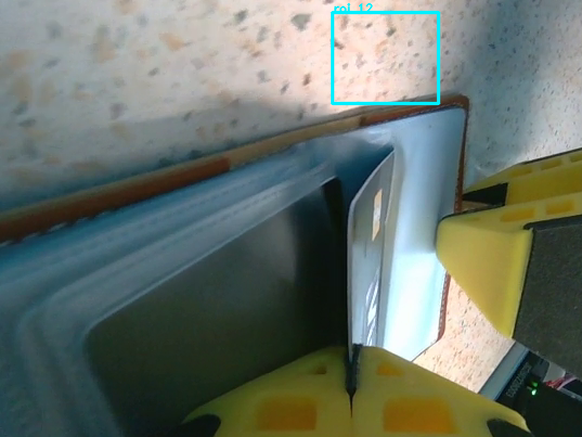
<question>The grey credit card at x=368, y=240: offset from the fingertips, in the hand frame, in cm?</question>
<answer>0 cm to the right, then 2 cm up, then 3 cm forward</answer>
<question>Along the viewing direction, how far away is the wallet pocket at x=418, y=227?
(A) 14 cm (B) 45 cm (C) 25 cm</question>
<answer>A</answer>
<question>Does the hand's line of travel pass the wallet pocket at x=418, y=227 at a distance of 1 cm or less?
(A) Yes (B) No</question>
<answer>B</answer>
